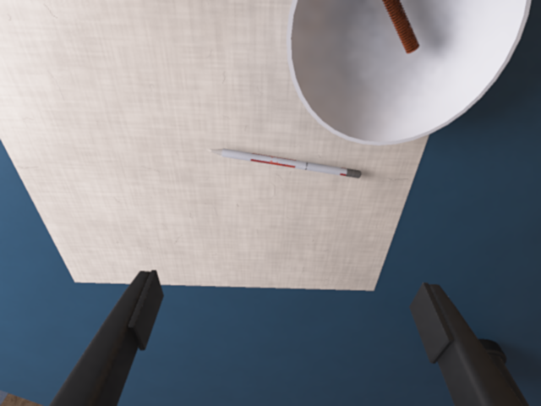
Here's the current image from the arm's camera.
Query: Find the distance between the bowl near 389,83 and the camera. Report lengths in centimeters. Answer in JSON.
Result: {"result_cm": 25.1}
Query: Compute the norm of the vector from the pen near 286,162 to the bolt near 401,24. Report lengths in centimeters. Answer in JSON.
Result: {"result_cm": 13.8}
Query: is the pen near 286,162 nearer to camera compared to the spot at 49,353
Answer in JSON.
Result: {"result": true}
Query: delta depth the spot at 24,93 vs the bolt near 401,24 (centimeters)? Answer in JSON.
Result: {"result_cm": 5.1}
